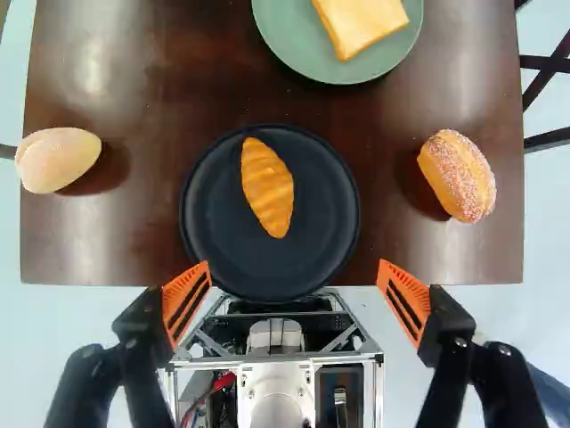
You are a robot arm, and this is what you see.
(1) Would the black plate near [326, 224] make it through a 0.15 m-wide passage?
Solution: No.
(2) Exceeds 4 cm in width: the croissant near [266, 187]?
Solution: Yes.
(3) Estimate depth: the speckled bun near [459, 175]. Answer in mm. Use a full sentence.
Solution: Relative to the camera, the speckled bun near [459, 175] sits at a depth of 276 mm.
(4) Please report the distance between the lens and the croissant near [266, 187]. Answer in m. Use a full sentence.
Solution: The camera is separated from the croissant near [266, 187] by 0.275 m.
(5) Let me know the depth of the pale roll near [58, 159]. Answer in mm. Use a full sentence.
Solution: The estimated depth of the pale roll near [58, 159] from the camera is 262 mm.
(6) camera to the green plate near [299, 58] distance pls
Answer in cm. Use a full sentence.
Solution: The z-distance from the camera to the green plate near [299, 58] is 31.4 cm.
